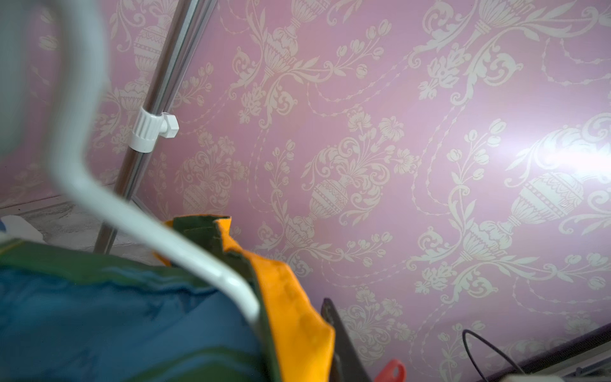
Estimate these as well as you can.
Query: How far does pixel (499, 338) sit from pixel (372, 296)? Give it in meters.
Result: roughly 0.265 m
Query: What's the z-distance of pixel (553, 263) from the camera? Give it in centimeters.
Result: Estimated at 39.6 cm.
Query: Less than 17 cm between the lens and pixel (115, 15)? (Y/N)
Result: N.
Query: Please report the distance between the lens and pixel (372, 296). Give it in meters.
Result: It's 0.527 m away.
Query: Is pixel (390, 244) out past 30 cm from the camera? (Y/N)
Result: Y.
